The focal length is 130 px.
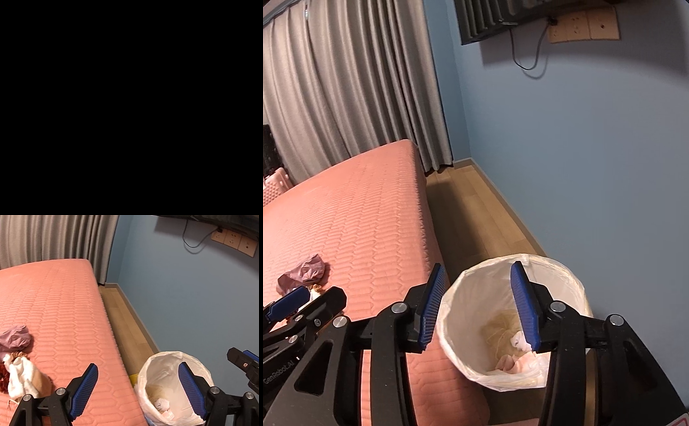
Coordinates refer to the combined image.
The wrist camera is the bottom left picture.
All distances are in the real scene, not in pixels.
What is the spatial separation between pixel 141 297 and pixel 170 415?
3.316ft

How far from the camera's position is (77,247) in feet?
4.177

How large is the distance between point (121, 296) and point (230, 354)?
157.1 cm

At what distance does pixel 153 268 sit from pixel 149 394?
0.899m

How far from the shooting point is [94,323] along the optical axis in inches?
17.47

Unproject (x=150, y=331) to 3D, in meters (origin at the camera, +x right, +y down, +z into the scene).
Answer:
(0.182, 0.096, 1.109)

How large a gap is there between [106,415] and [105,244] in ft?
5.549

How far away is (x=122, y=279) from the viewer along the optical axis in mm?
1635

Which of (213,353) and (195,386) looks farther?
(213,353)

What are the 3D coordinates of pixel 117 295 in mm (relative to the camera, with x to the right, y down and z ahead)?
(-153, -316, 1654)

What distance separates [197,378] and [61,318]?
18.04 inches

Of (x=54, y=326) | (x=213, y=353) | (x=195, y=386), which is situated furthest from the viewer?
(x=213, y=353)

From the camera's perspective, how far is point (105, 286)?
177.6cm

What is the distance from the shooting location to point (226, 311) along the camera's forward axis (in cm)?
48.7

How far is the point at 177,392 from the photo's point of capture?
456 millimetres

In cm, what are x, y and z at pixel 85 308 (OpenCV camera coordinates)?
(-17.3, -4.9, 50.0)

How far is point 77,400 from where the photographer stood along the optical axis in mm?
67

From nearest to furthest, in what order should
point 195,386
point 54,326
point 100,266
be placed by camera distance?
1. point 195,386
2. point 54,326
3. point 100,266

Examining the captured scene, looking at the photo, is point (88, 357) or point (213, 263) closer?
point (88, 357)

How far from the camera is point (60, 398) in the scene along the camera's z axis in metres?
0.063

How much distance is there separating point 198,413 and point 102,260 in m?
1.773

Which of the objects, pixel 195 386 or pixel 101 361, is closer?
pixel 195 386

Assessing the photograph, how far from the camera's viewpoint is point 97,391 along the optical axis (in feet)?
0.880
